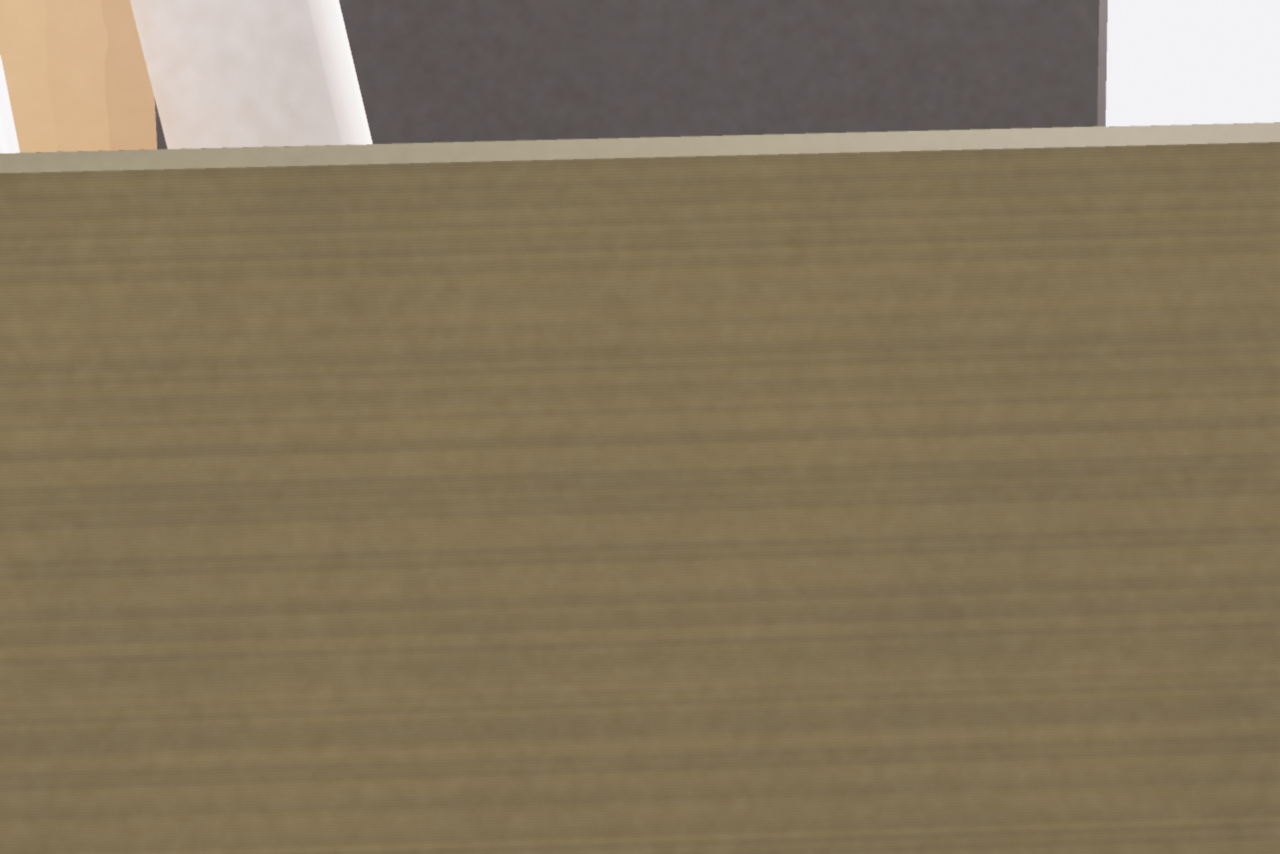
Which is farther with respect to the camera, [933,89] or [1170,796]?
[933,89]

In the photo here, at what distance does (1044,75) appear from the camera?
160.6 cm

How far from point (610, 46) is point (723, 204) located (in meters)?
0.980

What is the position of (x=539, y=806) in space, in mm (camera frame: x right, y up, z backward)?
(-21, -78, -786)

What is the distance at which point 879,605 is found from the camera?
2.550ft

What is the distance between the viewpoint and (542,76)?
1749 mm

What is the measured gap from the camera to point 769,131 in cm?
168.8

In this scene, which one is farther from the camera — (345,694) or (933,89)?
(933,89)

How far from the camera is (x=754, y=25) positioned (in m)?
1.679

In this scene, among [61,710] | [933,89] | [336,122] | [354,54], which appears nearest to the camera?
[61,710]

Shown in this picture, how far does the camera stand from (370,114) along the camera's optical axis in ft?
5.938

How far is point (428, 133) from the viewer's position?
1793 millimetres

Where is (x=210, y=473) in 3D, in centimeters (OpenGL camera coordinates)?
(-8.5, -0.9, -76.4)

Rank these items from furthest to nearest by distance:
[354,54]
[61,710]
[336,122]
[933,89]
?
[354,54]
[933,89]
[336,122]
[61,710]

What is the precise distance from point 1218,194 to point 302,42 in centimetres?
36.8

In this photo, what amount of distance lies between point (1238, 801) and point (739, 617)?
11.1 cm

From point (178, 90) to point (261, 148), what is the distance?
302 mm

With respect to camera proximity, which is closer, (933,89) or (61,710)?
(61,710)

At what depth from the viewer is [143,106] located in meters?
4.959

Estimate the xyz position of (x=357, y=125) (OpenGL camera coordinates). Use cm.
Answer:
(-7.9, 8.5, -107.7)

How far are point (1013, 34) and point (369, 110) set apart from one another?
348 millimetres

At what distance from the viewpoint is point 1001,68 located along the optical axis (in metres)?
1.616

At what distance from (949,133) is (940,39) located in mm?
869
